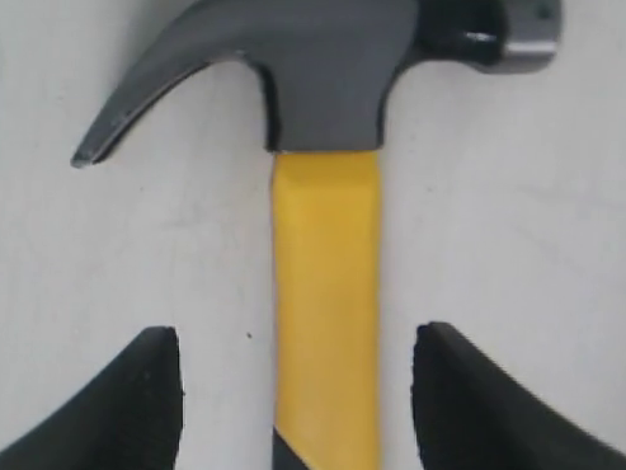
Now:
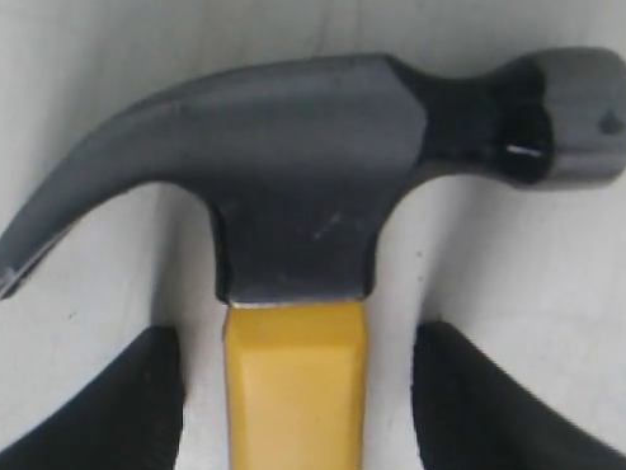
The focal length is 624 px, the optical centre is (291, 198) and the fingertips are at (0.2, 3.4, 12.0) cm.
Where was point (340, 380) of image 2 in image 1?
[362, 211]
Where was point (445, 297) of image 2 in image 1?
[433, 172]
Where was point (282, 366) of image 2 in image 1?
[318, 200]
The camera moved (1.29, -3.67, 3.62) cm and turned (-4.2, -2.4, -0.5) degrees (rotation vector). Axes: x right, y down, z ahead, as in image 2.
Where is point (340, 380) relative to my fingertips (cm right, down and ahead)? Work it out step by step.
Match in image 1: (362, 211)
Lens distortion: small
Without the rotation = (362, 211) rotated by (4.2, 2.4, 0.5) degrees = (389, 166)
Disparity in y = 166 - 380 = -214 px
Pixels from centre = 166 - 198 = -32 px
Depth = (focal length * move down - pixels from centre * move ahead) / disparity = (624 * (-3.67) - (-32) * 3.62) / (-214) = (-2290.08 - (-115.84)) / (-214) = -2174.24 / (-214) = 10.2 cm
Right of the camera = (x - centre x) * depth / focal length = (340 - 291) * 10.2 / 624 = 0.8 cm
Down from the camera = (y - centre y) * depth / focal length = (380 - 198) * 10.2 / 624 = 3.0 cm
Offset = (right, down, depth) - fingertips = (0.8, 3.0, 10.2) - (0.2, 3.4, 12.0) = (0.6, -0.4, -1.8) cm
Would the fingertips close on that exact spot? maybe
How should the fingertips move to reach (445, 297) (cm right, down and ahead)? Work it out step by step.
Match in image 1: (433, 172)
Lens distortion: small
Without the rotation = (433, 172) rotated by (4.2, 2.4, 0.5) degrees = (462, 127)
Disparity in y = 127 - 297 = -170 px
Pixels from centre = 127 - 198 = -71 px
Depth = (focal length * move down - pixels from centre * move ahead) / disparity = (624 * (-3.67) - (-71) * 3.62) / (-170) = (-2290.08 - (-257.02)) / (-170) = -2033.06 / (-170) = 12.0 cm
Right of the camera = (x - centre x) * depth / focal length = (445 - 291) * 12.0 / 624 = 3.0 cm
Down from the camera = (y - centre y) * depth / focal length = (297 - 198) * 12.0 / 624 = 1.9 cm
Offset = (right, down, depth) - fingertips = (3.0, 1.9, 12.0) - (0.2, 3.4, 12.0) = (2.8, -1.5, 0.0) cm
Would the fingertips close on that exact spot? maybe
